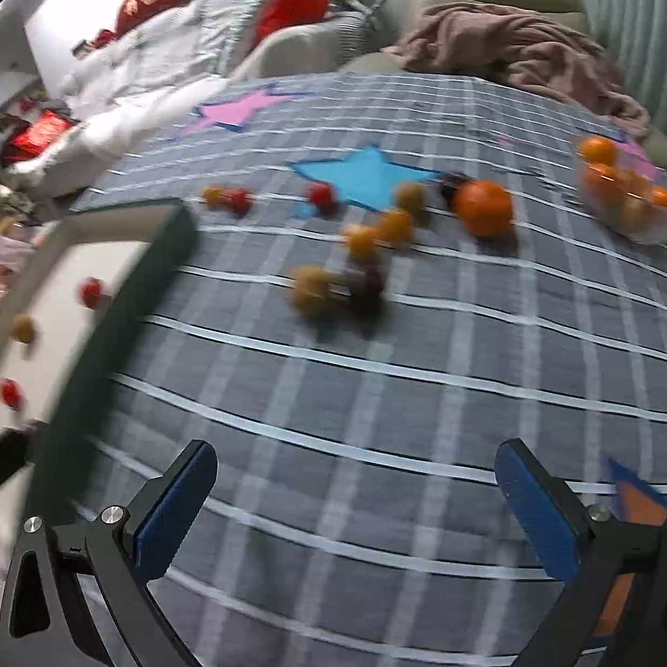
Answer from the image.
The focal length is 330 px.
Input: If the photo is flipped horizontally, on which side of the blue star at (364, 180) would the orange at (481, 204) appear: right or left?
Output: left
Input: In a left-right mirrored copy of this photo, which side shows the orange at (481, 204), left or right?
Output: left
